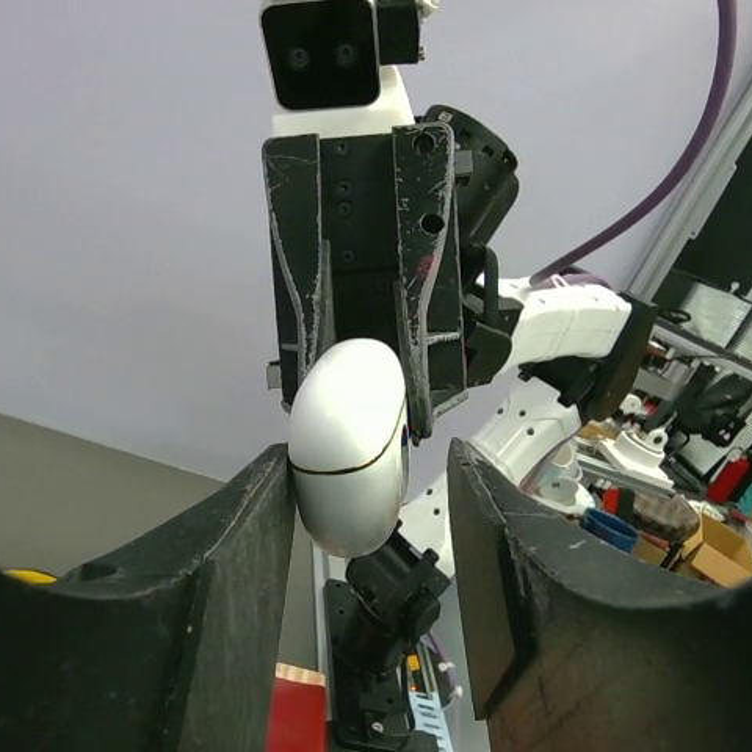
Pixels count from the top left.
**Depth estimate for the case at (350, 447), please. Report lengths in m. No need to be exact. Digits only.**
0.13

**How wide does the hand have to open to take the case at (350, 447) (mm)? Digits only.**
26

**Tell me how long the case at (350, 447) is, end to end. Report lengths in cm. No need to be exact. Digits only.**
5

